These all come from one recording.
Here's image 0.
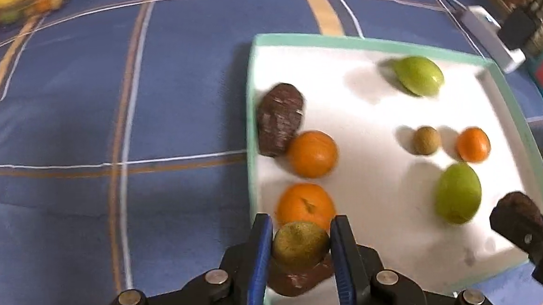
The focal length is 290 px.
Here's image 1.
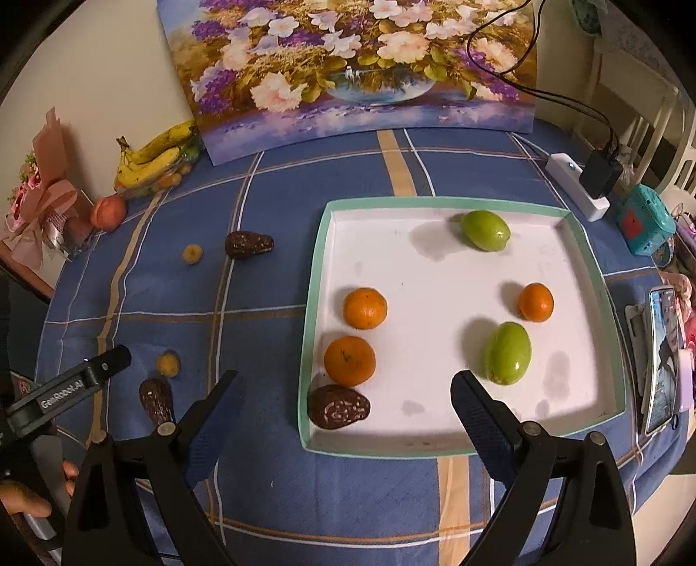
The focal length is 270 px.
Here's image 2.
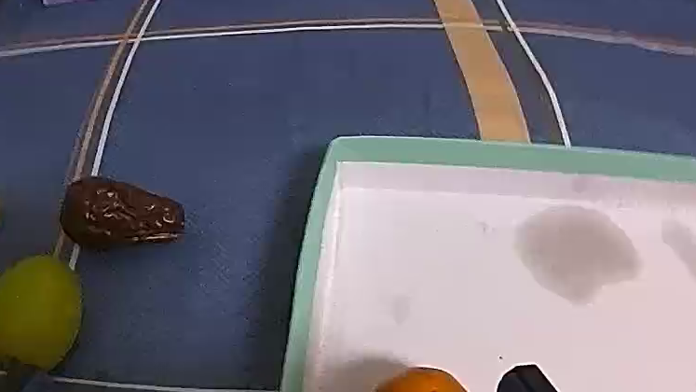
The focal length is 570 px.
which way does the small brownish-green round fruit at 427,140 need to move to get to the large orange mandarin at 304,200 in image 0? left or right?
Left
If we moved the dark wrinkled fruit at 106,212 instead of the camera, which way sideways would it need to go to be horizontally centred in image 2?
Right
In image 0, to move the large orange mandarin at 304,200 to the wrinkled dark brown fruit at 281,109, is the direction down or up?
Up
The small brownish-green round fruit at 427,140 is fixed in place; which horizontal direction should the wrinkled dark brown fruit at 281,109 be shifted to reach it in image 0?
Right
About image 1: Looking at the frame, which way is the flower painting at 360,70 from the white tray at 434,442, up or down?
Up
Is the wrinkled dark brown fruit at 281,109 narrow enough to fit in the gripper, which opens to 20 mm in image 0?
Nope
